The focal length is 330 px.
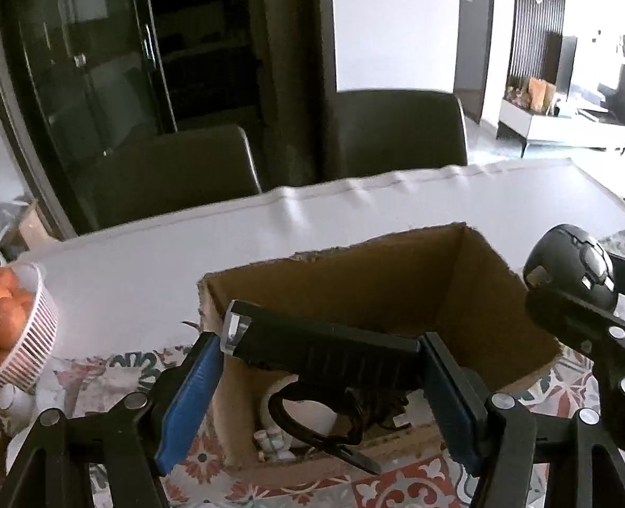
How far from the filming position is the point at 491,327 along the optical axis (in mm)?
255

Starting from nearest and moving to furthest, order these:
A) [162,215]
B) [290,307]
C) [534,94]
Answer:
[290,307], [162,215], [534,94]

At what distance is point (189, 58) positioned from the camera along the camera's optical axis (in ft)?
3.887

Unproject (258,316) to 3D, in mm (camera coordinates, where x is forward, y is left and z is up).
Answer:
(114, 19, -22)

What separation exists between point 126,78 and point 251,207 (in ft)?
3.640

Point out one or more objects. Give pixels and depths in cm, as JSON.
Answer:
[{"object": "cardboard box", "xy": [375, 295], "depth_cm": 29.5}, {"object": "desk", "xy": [153, 264], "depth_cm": 47.4}]

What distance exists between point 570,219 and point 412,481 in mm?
557

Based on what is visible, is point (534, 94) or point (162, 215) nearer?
point (162, 215)

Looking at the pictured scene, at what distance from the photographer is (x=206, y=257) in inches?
18.80

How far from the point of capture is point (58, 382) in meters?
0.249

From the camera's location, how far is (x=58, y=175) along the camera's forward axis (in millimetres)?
1262

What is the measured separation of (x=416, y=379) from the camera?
10.3 cm

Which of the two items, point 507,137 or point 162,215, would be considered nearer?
point 162,215

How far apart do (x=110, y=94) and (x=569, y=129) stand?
10.636 ft

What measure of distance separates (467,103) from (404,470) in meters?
3.550

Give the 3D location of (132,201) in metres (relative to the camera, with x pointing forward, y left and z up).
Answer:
(0.589, 0.370, 0.106)

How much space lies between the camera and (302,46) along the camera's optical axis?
127.1 cm

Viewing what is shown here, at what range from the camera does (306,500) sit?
23.5 cm
